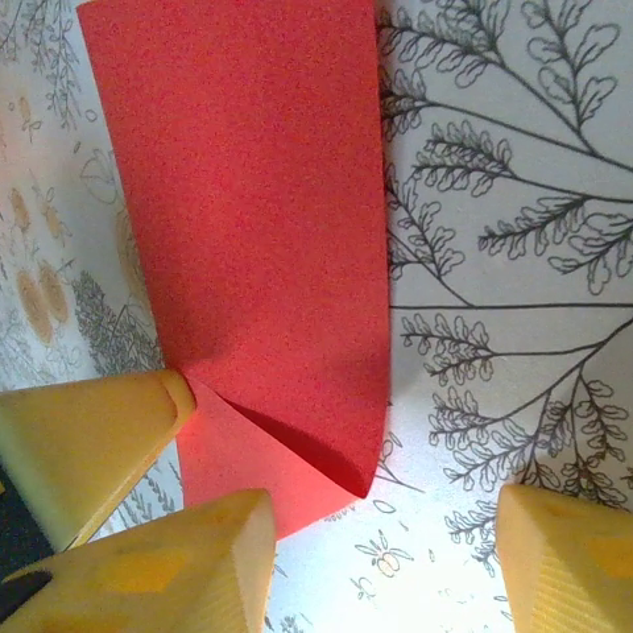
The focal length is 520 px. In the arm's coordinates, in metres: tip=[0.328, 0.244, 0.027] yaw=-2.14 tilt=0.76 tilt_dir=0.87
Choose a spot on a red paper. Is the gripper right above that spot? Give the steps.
Red paper: pixel (240, 104)
Where the gripper would land: (434, 476)
Error right in the image ~ -0.045 m
Error up in the image ~ 0.071 m
Image right, in the arm's axes = (cos(yaw), sin(yaw)) = (cos(-2.14), sin(-2.14)) = (-0.539, -0.842)
Image up, in the arm's axes = (-sin(yaw), cos(yaw)) = (0.842, -0.539)
Move = error right * image right + error up * image up = -0.045 * (-0.539, -0.842) + 0.071 * (0.842, -0.539) = (0.084, 0.000) m
Goal = tip + move = (0.328, 0.244) + (0.084, 0.000) = (0.412, 0.244) m
Distance to move = sqrt(0.084**2 + 0.000**2) = 0.084 m
Lined up (within 0.02 m)? 0.084 >= 0.02, so no
